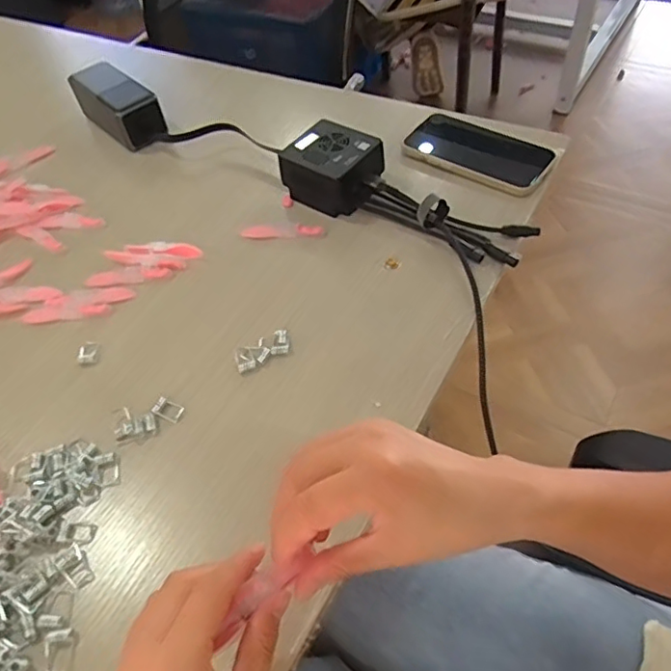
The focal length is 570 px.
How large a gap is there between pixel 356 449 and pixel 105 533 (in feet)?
0.700

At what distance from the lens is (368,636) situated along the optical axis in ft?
1.289

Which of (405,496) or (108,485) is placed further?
(108,485)

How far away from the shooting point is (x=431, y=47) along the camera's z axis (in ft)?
5.823

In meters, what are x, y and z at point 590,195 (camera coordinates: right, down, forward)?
(0.736, -0.405, 1.646)

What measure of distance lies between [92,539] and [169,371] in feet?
0.430

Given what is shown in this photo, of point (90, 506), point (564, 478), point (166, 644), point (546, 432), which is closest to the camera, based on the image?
point (166, 644)

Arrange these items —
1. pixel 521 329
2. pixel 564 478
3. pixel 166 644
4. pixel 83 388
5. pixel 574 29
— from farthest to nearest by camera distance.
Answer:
pixel 574 29
pixel 521 329
pixel 83 388
pixel 564 478
pixel 166 644

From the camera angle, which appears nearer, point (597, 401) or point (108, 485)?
point (108, 485)

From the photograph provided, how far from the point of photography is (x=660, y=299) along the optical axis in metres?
1.408

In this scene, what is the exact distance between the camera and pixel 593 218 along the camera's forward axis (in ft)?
5.252

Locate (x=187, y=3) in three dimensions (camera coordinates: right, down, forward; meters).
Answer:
(-0.415, -0.931, 1.599)

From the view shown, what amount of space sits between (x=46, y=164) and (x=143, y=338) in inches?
12.27

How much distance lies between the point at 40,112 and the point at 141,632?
0.973 metres

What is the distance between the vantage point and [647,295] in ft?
4.673

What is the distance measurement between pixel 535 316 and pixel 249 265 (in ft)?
3.421

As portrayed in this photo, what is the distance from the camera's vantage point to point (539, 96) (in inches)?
74.22

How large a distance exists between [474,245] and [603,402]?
91.8 cm

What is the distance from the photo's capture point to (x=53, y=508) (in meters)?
0.385

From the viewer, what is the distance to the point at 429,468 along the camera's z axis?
0.265m

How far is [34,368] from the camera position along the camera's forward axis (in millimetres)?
474

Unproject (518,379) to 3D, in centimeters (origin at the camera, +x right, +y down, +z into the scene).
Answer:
(41.4, 9.9, 129.3)

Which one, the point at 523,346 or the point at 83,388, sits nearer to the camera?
the point at 83,388
